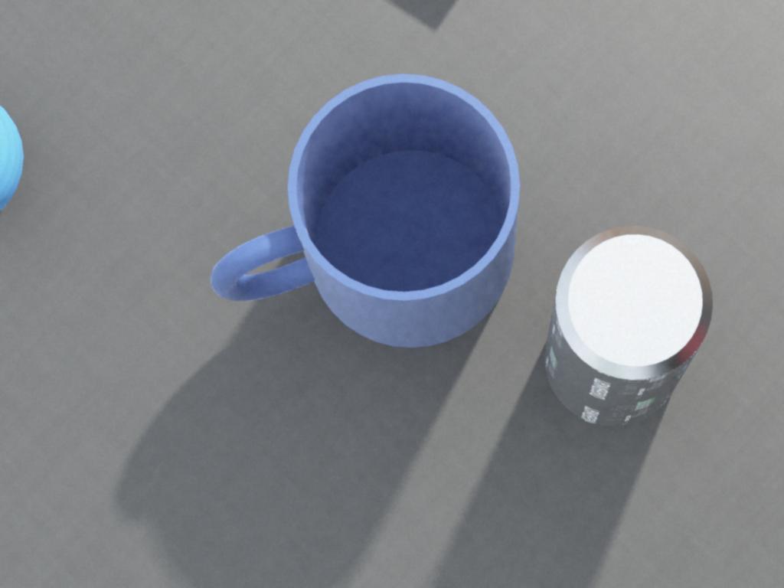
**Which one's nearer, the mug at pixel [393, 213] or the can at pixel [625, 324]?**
the can

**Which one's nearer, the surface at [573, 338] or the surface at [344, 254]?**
the surface at [573, 338]

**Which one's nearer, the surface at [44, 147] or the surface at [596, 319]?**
the surface at [596, 319]

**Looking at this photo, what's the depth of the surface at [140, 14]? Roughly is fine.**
38 inches

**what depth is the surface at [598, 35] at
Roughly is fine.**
37 inches

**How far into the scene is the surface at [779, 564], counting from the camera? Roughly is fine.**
36 inches

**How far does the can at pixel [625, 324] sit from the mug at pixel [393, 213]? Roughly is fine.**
7 inches

